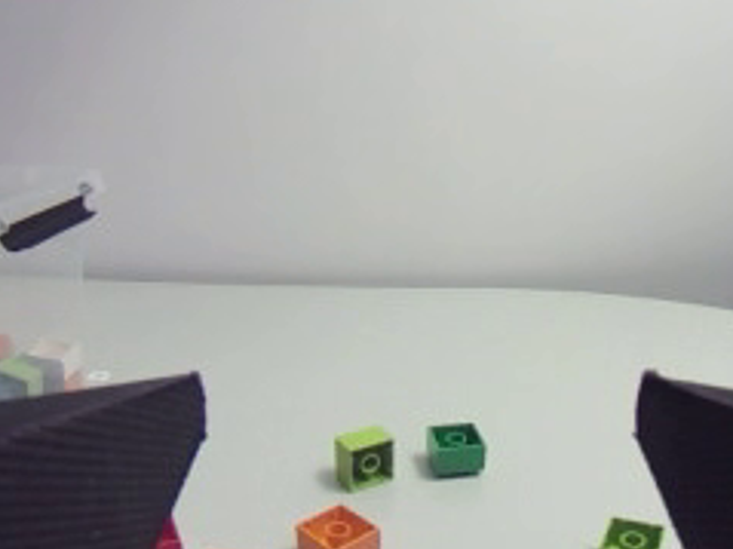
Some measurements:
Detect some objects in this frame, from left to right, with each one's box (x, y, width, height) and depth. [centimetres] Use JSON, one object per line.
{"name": "lime green toy block", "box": [334, 426, 59, 65], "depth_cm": 40.2}
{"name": "lime green toy block", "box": [426, 423, 59, 55], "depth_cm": 41.5}

